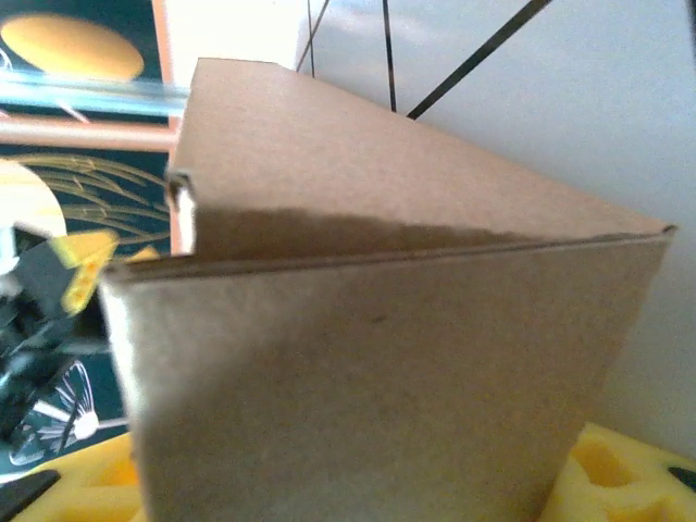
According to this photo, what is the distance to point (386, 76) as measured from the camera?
0.163 meters

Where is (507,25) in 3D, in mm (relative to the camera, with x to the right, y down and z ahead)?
(38, -57, 101)

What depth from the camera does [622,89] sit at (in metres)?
0.075

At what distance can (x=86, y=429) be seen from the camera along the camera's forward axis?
26.89 inches

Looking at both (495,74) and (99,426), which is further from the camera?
(99,426)

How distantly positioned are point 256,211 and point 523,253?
3.0 centimetres

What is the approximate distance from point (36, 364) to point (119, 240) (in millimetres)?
440

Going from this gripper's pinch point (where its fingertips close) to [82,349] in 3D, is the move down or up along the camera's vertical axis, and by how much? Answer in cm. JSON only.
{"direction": "down", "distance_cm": 3.4}

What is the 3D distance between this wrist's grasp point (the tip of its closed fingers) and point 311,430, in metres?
0.047

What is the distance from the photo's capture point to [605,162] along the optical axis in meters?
0.079

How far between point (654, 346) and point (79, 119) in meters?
0.877

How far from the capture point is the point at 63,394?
2.224ft

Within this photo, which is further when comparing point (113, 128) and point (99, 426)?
point (113, 128)

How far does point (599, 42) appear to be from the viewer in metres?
0.079

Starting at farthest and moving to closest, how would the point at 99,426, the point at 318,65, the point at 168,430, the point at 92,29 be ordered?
the point at 99,426 → the point at 92,29 → the point at 318,65 → the point at 168,430

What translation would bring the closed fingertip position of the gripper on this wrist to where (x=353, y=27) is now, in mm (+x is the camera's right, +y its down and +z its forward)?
(1, -142, 100)

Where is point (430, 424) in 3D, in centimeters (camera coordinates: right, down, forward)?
(1.0, 2.0, 5.3)

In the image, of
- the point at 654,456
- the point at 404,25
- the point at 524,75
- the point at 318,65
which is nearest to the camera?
the point at 654,456

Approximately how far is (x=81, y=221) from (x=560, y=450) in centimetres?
81.9

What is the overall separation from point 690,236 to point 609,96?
2.9 cm

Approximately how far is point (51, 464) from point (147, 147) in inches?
31.48

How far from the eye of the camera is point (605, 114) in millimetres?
78

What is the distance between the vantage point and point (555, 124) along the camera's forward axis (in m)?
0.089

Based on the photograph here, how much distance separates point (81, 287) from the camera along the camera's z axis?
1.042 ft

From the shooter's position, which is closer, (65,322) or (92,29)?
(65,322)

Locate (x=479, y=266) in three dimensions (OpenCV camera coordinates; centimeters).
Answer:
(1.4, 0.0, 4.7)

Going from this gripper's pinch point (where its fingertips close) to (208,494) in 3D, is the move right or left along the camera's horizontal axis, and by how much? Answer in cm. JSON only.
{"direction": "left", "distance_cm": 1.8}
